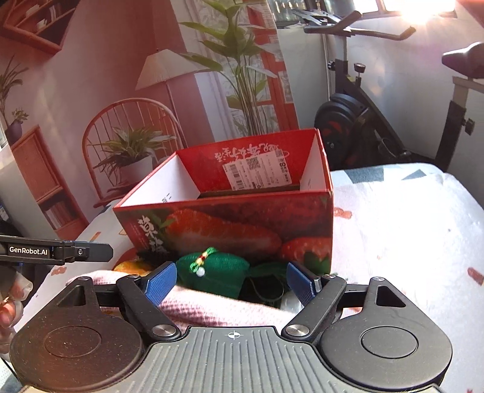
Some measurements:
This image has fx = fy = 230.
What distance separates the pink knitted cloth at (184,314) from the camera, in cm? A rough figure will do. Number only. 16
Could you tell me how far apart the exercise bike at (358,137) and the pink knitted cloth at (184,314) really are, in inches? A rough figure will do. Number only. 41
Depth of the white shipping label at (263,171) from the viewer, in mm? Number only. 454
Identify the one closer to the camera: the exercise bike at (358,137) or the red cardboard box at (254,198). red cardboard box
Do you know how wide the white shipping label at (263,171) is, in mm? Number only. 70
